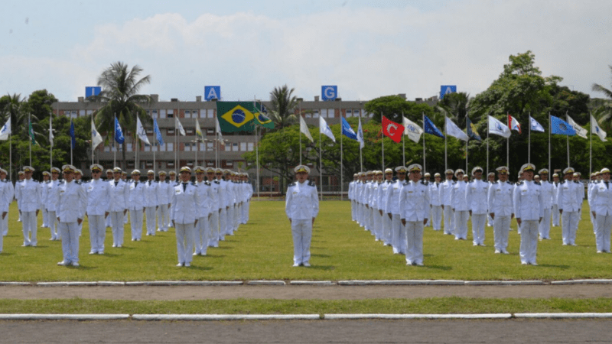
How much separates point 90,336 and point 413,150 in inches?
2591

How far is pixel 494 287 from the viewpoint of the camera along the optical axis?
12.1 meters

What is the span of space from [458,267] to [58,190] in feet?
32.7

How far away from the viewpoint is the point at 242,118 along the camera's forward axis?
5691 centimetres

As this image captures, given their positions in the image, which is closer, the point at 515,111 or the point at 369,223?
the point at 369,223

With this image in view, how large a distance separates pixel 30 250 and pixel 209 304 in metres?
11.0

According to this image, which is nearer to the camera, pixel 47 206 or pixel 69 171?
pixel 69 171

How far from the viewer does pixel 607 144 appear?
2884 inches

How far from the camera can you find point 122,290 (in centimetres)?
1178

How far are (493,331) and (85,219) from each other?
28.5 m

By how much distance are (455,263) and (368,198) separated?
10.2 m

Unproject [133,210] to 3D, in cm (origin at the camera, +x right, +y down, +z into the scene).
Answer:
(-617, 138, 2267)

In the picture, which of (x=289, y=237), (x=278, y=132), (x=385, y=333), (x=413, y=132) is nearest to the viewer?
(x=385, y=333)

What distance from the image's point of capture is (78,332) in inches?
335

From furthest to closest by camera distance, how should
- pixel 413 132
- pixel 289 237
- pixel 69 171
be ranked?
1. pixel 413 132
2. pixel 289 237
3. pixel 69 171

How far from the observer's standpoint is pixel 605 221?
59.5ft

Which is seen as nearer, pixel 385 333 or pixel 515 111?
pixel 385 333

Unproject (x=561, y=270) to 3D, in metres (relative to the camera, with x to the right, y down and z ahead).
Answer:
(5.67, 2.20, 14.05)

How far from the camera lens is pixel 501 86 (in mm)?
65312

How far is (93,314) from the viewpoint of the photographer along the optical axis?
9.44 meters

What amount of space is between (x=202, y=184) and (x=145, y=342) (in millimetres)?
9575

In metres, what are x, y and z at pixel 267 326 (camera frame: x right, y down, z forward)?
(-0.55, 2.19, 8.96)

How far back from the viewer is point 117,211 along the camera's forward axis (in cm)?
2027
